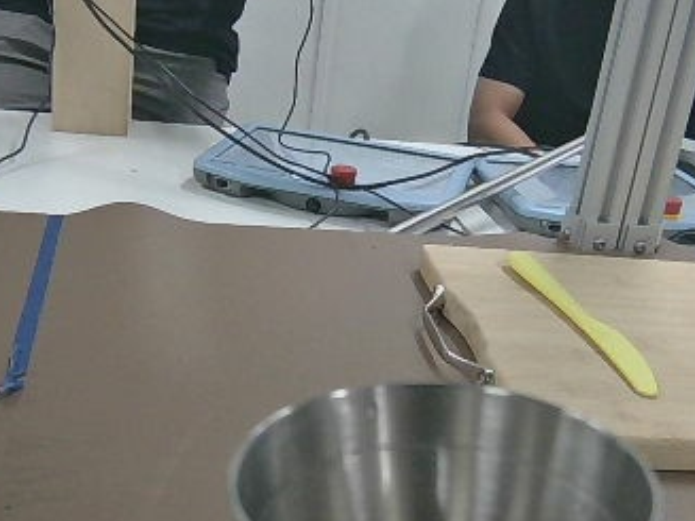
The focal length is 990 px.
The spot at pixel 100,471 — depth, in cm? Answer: 40.3 centimeters from the camera.
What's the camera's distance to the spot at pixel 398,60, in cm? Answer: Somewhere near 262.9 centimeters.
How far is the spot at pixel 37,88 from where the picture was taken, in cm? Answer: Estimated at 142.9 centimeters.
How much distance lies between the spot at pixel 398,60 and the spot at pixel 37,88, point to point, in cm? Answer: I get 136.4 centimeters.
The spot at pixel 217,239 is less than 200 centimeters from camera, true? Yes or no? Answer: yes
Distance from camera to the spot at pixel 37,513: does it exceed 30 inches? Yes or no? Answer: no
